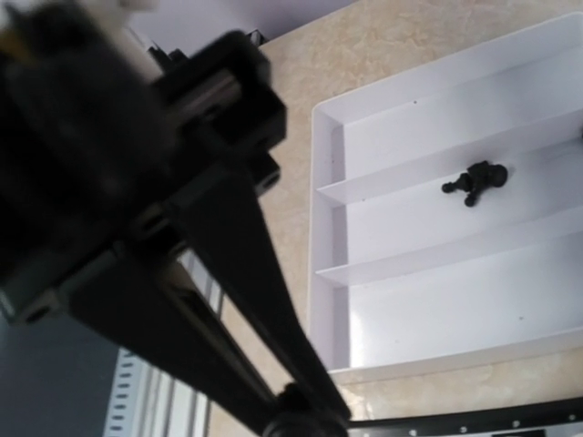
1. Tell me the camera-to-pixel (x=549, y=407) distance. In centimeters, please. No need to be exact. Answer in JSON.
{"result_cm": 24}
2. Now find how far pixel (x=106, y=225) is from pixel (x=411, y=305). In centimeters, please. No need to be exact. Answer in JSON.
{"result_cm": 27}
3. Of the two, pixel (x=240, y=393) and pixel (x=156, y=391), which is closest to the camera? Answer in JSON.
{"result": "pixel (x=240, y=393)"}
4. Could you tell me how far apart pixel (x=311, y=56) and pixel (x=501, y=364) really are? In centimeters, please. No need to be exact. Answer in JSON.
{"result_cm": 43}
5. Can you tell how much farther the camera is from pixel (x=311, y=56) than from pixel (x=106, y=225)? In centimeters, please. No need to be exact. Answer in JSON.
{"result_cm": 47}
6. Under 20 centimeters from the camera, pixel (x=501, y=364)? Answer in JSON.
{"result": false}
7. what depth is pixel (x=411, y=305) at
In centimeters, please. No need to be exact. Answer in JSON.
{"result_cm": 33}
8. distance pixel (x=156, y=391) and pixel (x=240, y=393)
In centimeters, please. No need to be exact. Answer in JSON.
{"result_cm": 35}
